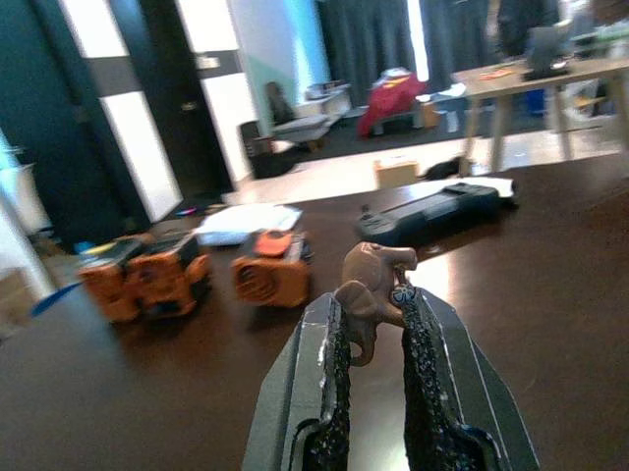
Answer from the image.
Input: Estimate depth: the small brown elephant-shaped key fob at column 371, row 295. Answer in inches. Digits only.
Output: 4.1
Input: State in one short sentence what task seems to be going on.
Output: A gripper seems to be picking up or moving a small brown figurine.
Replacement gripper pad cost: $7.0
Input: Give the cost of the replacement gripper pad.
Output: $7.0
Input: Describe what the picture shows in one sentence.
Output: A gripper with dark jaws holds a small brown figurine above a dark, shiny table with orange and black devices on it, with a cluttered room in the background.
Input: Which one is closer up, the spot at column 454, row 212 or the spot at column 366, row 324?
Output: spot at column 366, row 324
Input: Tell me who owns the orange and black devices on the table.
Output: Can't tell from the photo.
